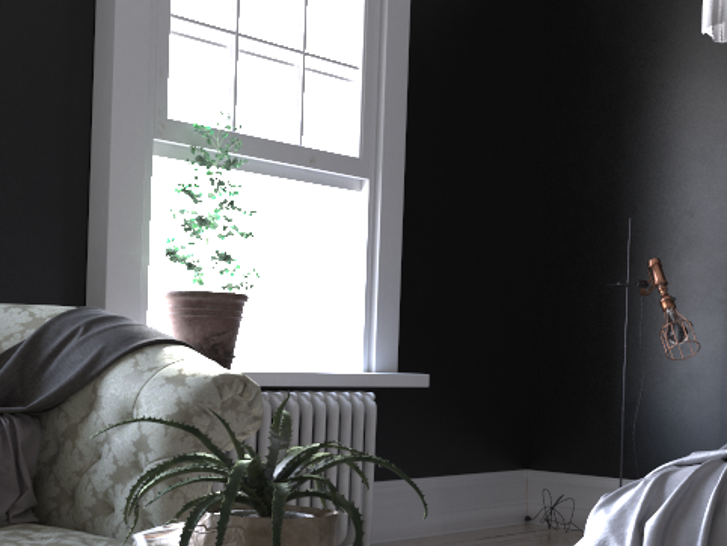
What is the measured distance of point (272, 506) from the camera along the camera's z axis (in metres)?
1.99

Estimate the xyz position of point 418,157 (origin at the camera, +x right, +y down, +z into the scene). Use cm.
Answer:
(31, -63, 740)

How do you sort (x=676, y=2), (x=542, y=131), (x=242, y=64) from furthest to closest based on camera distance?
1. (x=542, y=131)
2. (x=676, y=2)
3. (x=242, y=64)

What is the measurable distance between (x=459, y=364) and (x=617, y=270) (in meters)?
1.10

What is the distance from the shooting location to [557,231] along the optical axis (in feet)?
26.5

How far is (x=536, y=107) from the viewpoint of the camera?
8.22m

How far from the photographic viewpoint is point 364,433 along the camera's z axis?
705 centimetres

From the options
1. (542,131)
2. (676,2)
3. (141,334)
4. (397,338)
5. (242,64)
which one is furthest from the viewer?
(542,131)

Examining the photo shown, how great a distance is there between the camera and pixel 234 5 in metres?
6.33

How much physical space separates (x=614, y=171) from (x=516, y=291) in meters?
0.93

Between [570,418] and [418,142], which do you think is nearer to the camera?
[418,142]

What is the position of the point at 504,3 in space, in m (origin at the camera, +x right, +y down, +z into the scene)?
(0.84, -1.59, 7.99)

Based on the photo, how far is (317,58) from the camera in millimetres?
6712

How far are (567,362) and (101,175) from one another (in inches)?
131

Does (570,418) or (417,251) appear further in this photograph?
(570,418)

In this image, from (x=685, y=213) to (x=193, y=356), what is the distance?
3995 millimetres

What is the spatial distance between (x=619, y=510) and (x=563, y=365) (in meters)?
3.49

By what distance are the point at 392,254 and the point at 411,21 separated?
1308 mm

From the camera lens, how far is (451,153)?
761cm

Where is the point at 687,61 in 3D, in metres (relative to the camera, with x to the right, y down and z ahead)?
(1.84, -1.21, 7.57)

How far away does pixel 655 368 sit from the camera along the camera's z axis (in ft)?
24.8

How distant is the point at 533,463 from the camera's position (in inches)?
319

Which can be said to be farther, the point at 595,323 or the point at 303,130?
the point at 595,323
